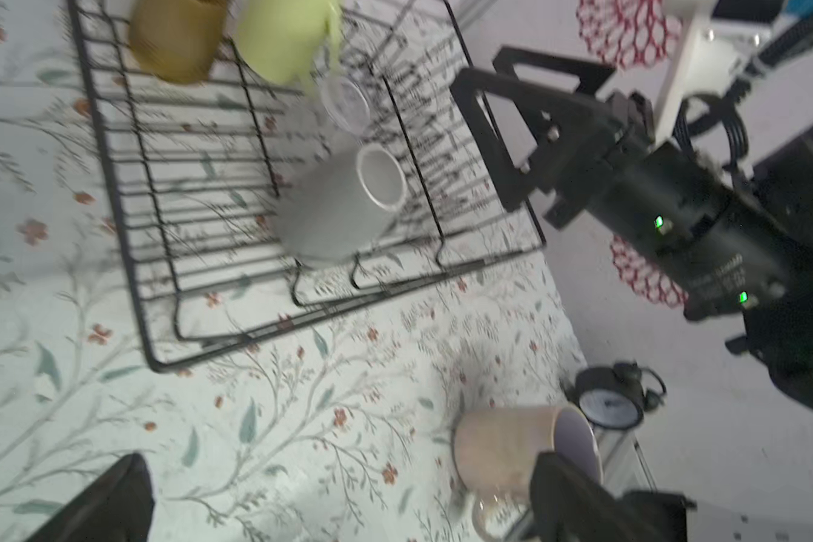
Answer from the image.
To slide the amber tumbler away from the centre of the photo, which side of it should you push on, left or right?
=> Right.
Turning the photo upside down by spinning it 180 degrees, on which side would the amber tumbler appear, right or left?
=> Right.
